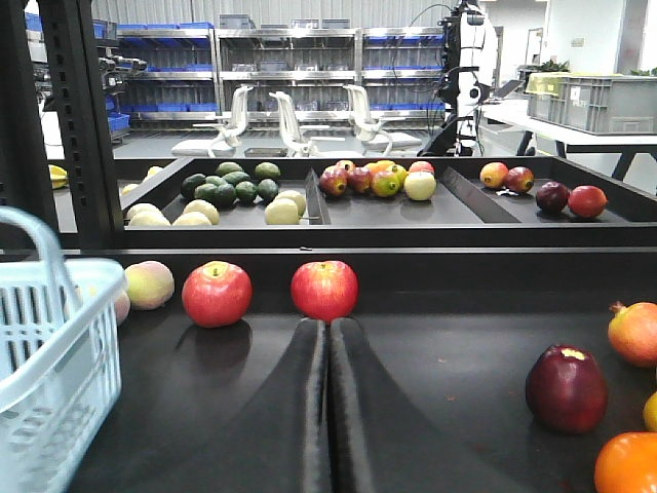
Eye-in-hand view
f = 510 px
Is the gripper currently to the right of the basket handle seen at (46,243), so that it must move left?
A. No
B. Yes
B
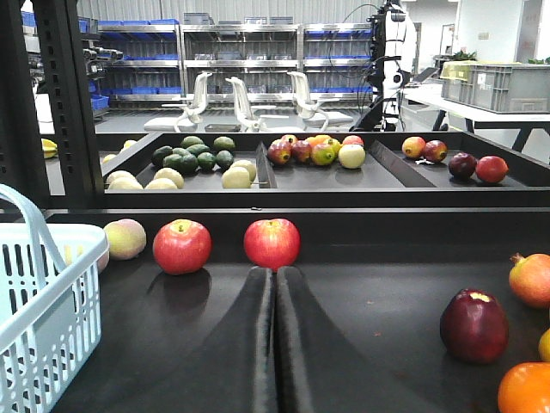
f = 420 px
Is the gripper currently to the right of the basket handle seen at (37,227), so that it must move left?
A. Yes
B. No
A
